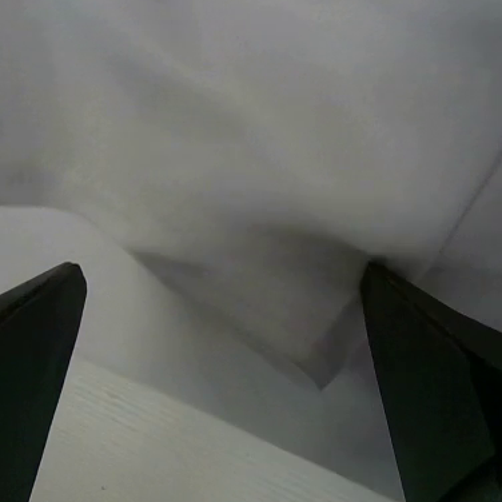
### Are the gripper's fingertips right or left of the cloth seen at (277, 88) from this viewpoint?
left

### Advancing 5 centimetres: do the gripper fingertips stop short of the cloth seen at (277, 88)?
no

